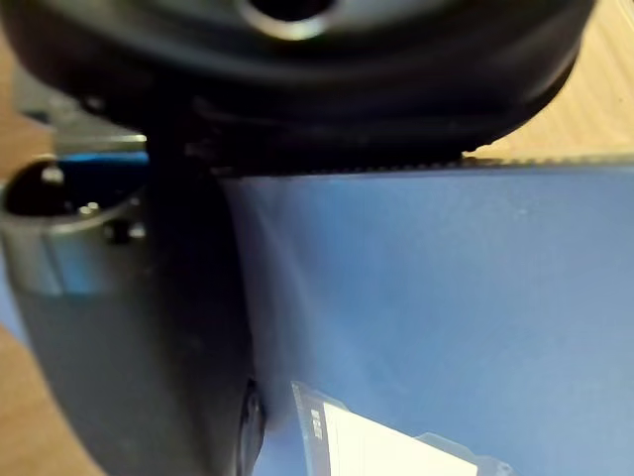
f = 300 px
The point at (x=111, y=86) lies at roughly 5.3 centimetres from the camera.
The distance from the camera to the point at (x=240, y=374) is 9.2 centimetres.
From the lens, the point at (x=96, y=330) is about 6.3 centimetres away.
